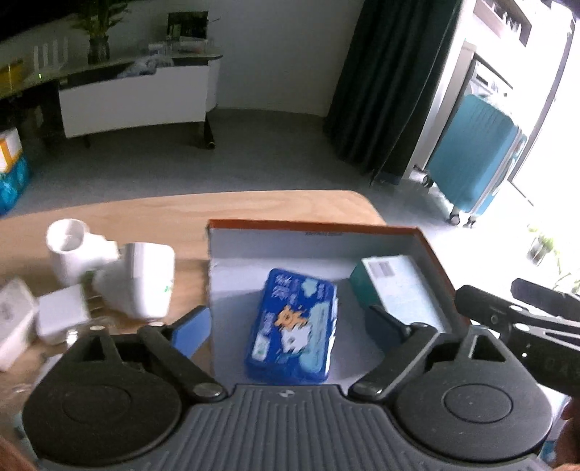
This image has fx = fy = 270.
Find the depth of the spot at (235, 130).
It's 130.4 cm away.
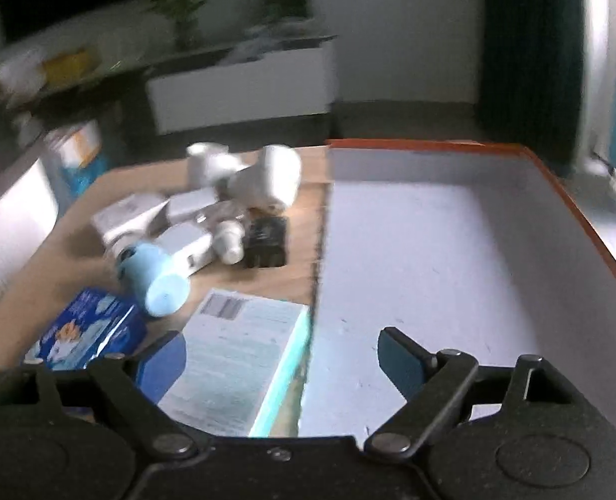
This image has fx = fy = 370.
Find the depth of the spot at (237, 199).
It's 36.7 cm away.
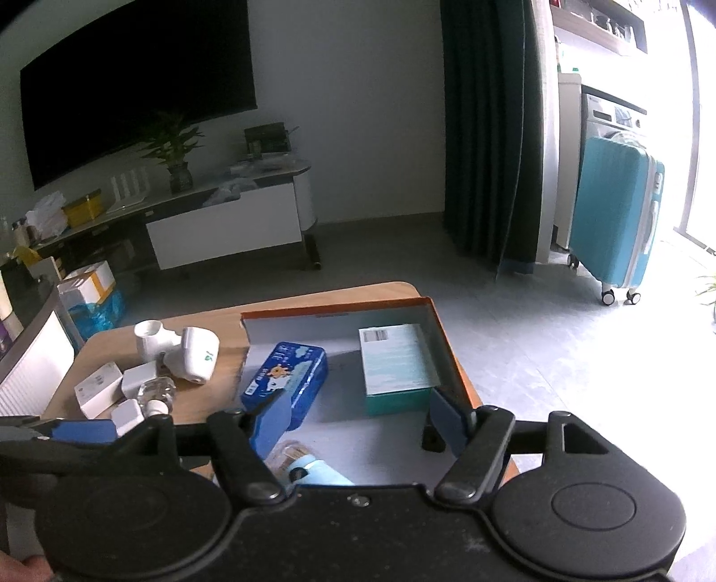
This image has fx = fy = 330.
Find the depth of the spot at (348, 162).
It's 147.4 cm away.
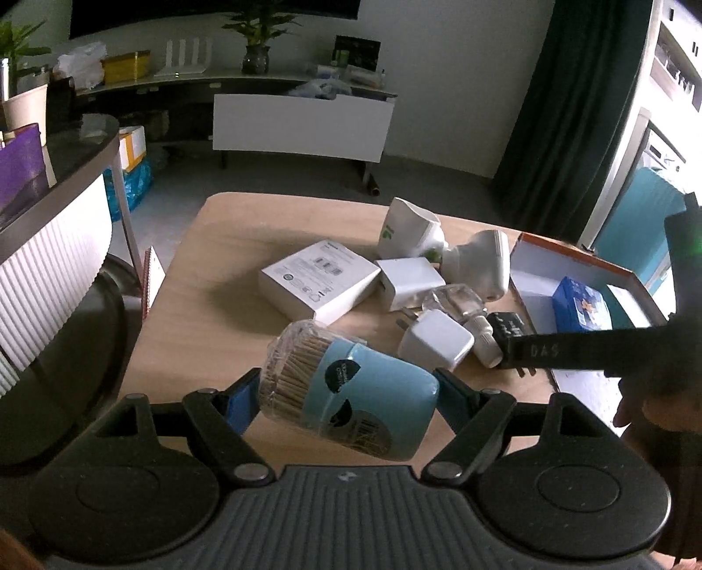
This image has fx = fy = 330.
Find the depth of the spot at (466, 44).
It's 107.5 cm away.
